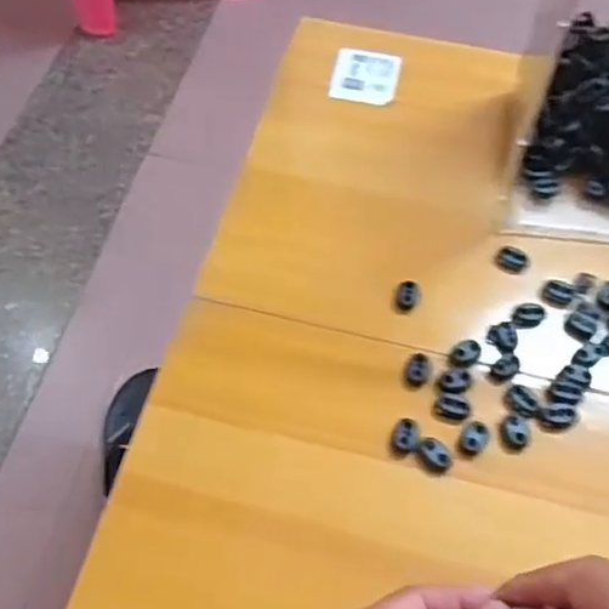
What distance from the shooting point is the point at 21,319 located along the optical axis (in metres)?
1.026

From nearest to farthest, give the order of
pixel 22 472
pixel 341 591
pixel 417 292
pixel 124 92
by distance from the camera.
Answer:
pixel 341 591 < pixel 417 292 < pixel 22 472 < pixel 124 92

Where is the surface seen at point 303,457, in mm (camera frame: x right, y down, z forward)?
(-1, 92, 438)

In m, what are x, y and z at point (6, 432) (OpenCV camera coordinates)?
(-0.390, 0.168, 0.944)

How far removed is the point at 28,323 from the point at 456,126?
0.710 metres

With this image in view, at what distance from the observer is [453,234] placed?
0.514 m

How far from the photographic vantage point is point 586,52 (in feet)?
1.760

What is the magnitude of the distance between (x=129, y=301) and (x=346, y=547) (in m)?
0.719

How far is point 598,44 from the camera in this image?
1.757 ft

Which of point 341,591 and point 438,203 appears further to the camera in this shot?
point 438,203

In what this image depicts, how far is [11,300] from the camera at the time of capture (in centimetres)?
104.4

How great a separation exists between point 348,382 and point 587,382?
0.476 feet

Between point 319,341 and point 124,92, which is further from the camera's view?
point 124,92

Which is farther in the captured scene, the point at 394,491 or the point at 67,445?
the point at 67,445

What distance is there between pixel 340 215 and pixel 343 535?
21.4cm

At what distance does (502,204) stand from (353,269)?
117mm

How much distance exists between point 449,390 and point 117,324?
698 millimetres

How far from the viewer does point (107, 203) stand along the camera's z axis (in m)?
1.155

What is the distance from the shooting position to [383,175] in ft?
1.742

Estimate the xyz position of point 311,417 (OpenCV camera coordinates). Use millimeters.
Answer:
(4, 69, 447)

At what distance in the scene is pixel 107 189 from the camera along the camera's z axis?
117.2cm

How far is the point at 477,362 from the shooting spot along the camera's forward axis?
464 millimetres

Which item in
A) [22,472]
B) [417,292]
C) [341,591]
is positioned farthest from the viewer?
[22,472]
